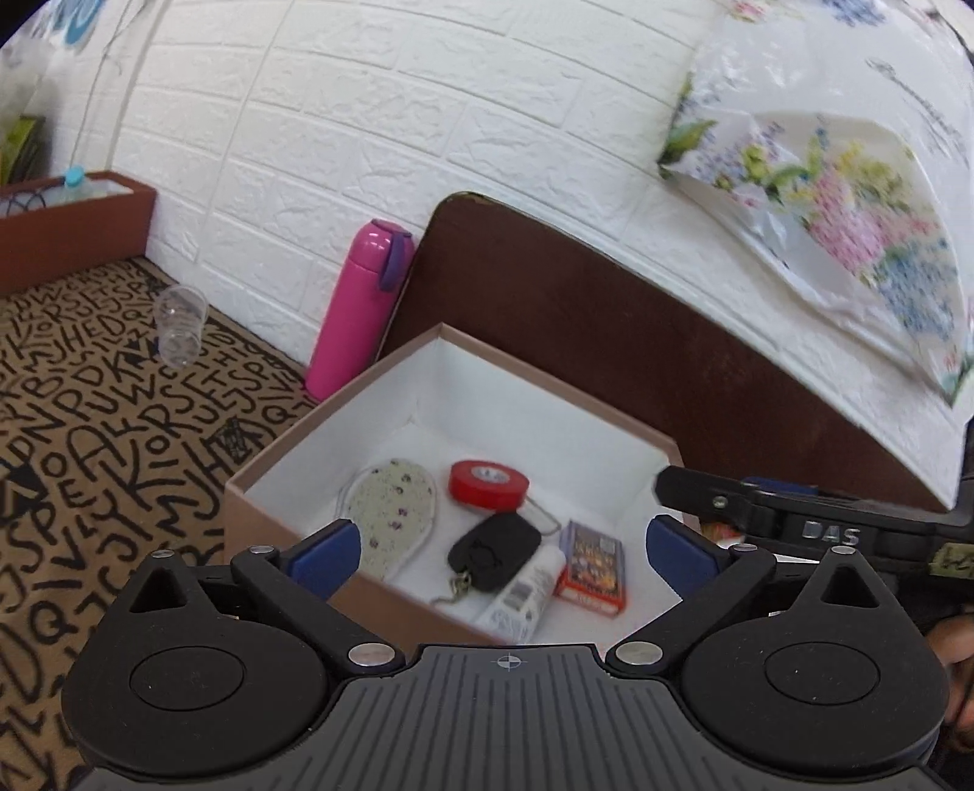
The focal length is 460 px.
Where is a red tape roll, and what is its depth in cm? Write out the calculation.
Pixel: (490, 482)
Edge pixels: (448, 478), (527, 493)
Size in the image = sqrt((527 - 448)**2 + (493 - 478)**2) = 80 px
Physical size ~ 7.0 cm
Distance = focal length * physical size / size in the image = 460 * 7.0 / 80 = 40.2 cm
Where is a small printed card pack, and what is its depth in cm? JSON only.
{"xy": [592, 569], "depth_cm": 37.3}
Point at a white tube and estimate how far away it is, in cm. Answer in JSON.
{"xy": [527, 594], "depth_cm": 31.8}
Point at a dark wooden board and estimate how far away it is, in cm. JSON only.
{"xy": [609, 341], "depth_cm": 42.1}
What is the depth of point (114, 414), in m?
0.280
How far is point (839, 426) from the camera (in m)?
0.391
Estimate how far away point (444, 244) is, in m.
0.421
